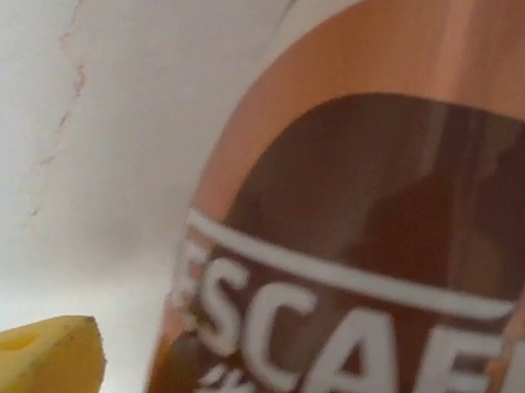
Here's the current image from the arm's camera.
Question: Is the brown coffee bottle at pixel (425, 234) higher or lower than the gripper's aim point in the wrist camera, and by what distance? Answer in a sentence.
Answer: It's 3.7 cm up.

Question: Give me the side offset to the brown coffee bottle at pixel (425, 234), measured from the fingertips. Answer in a sentence.
Answer: My estimate is 1.2 cm right.

